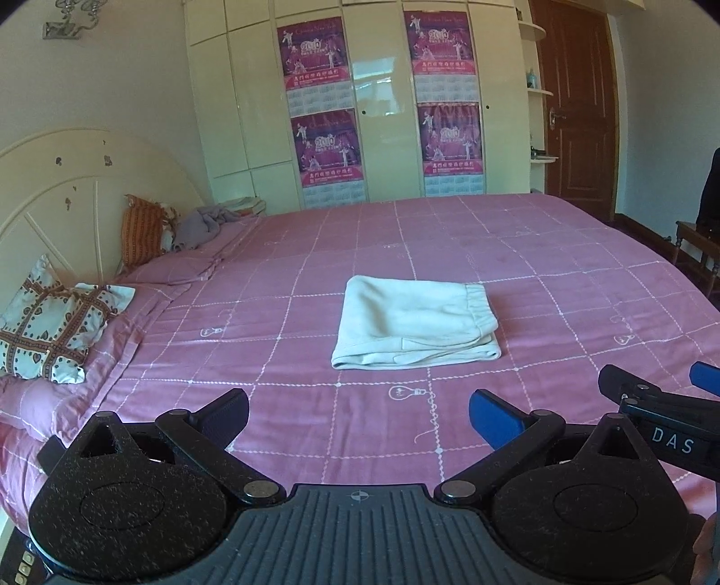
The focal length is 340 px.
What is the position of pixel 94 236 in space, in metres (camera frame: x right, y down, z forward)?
(-0.968, -0.274, 0.922)

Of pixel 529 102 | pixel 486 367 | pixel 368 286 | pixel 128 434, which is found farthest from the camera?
pixel 529 102

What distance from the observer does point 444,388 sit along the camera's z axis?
503 mm

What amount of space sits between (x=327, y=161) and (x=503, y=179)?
110.1cm

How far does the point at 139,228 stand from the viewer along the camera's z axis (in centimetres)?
107.5

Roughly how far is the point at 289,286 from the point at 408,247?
365 millimetres

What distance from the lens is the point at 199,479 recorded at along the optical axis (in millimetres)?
60

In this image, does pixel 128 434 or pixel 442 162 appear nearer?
pixel 128 434

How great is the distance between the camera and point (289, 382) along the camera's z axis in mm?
562

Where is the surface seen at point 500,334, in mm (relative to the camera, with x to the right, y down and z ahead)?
(261, 41, 593)

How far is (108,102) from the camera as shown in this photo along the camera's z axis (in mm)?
908

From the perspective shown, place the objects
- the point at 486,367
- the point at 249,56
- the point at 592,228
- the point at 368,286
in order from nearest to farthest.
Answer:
1. the point at 486,367
2. the point at 368,286
3. the point at 592,228
4. the point at 249,56

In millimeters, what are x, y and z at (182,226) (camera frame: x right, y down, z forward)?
(-787, -381, 1311)

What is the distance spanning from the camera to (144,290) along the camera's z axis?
879 mm

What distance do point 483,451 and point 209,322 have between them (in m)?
0.670

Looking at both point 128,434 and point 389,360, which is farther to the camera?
point 389,360

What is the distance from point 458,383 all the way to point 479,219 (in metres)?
0.824

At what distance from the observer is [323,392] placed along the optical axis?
530 mm

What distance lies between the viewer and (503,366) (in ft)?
1.707

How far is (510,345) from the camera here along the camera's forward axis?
560mm

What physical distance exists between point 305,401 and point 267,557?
19.39 inches

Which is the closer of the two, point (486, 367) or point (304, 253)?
point (486, 367)

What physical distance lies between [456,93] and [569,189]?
1.385 m
